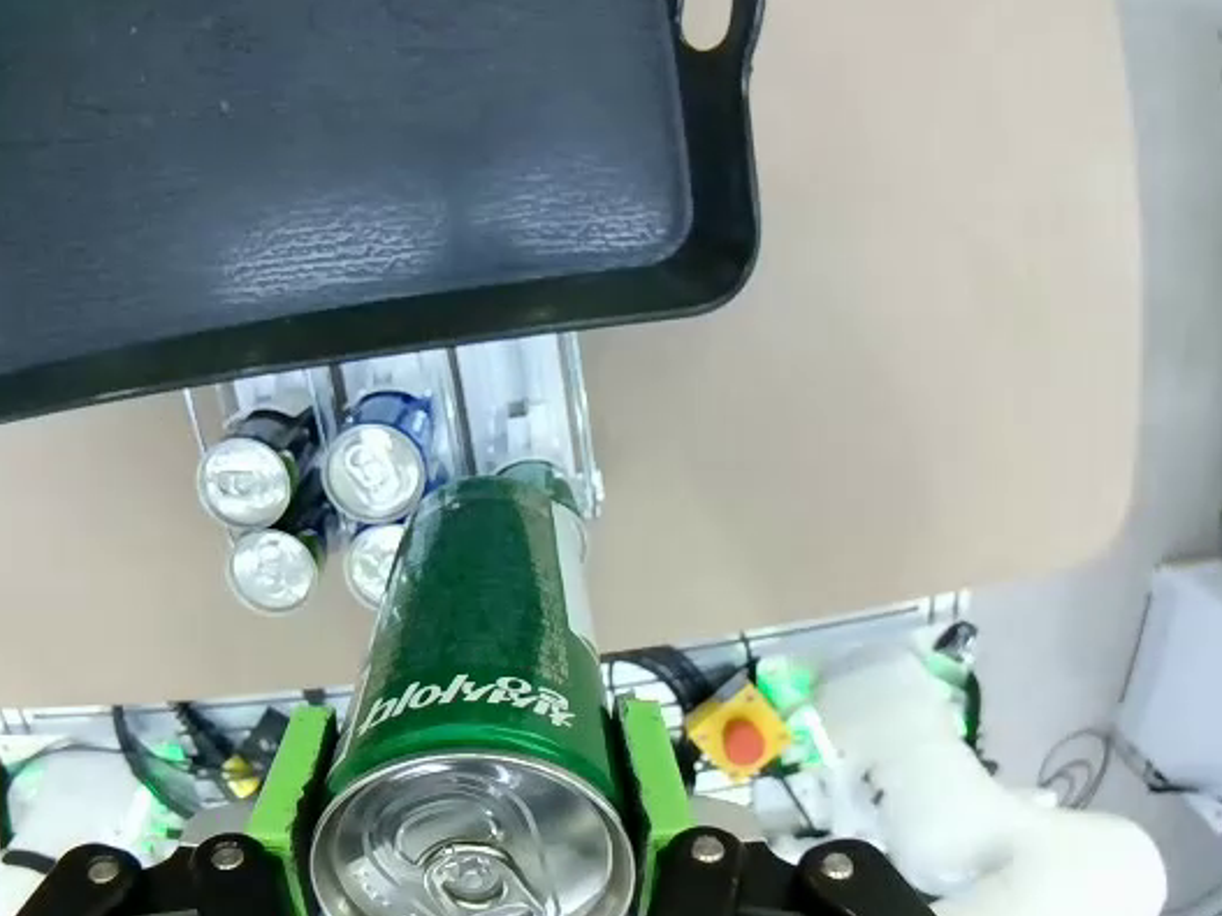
Query: What's the grasp width for the can at (x=379, y=455) (inches)?
Result: Approx. 2 inches.
Query: What is the depth value of the can at (x=379, y=455) (inches)?
Result: Approx. 16 inches.
